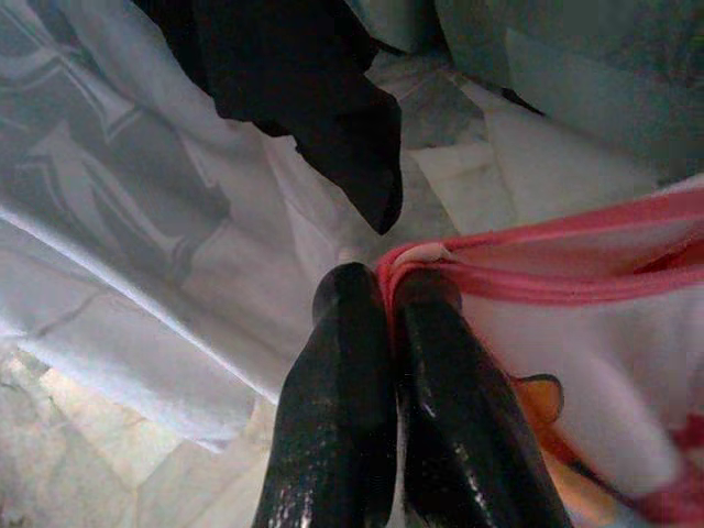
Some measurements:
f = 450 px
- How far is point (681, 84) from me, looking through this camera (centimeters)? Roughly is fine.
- It's roughly 50 centimeters from the lens.
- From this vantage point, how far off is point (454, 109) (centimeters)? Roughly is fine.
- The depth is 91 centimeters.
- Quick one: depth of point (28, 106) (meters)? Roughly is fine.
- I'd say 0.28 meters.
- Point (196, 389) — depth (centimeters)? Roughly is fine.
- 39 centimeters or so.
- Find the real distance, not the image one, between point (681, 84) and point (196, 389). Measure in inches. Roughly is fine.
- The distance is about 24 inches.
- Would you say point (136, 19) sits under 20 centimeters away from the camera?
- No
